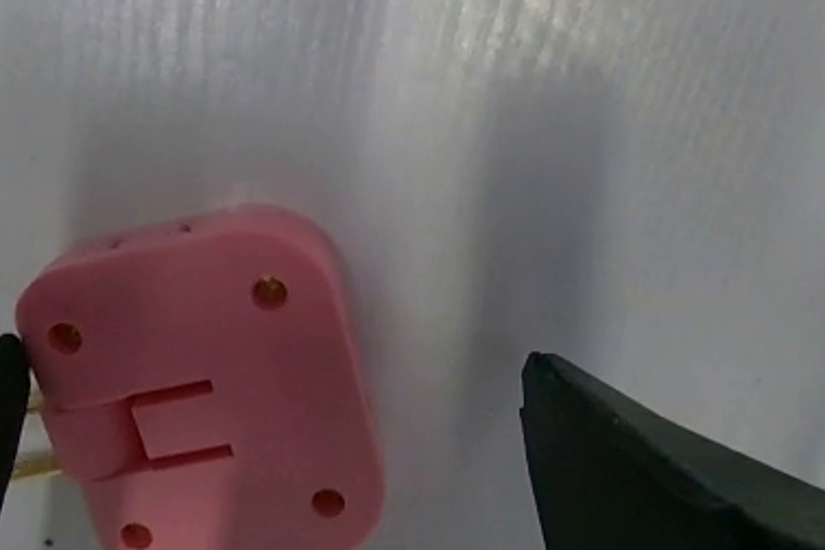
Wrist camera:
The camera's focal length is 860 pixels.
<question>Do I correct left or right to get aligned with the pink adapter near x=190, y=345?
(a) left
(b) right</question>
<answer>a</answer>
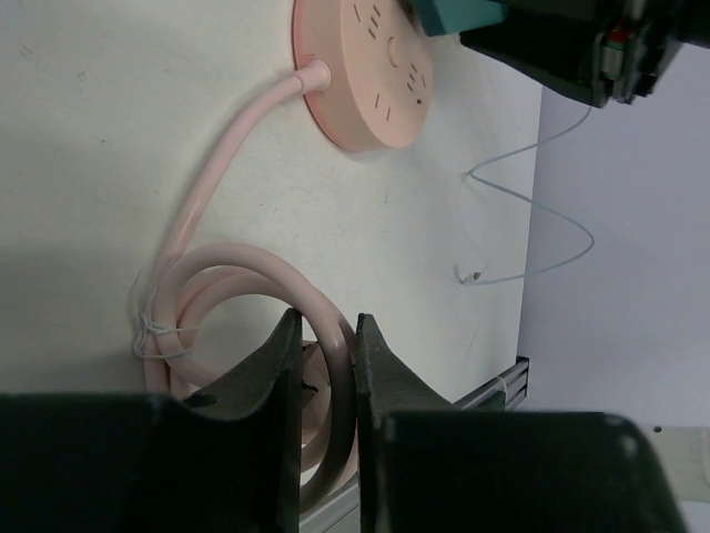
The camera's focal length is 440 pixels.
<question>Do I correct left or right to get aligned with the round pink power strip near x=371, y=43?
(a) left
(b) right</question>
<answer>b</answer>
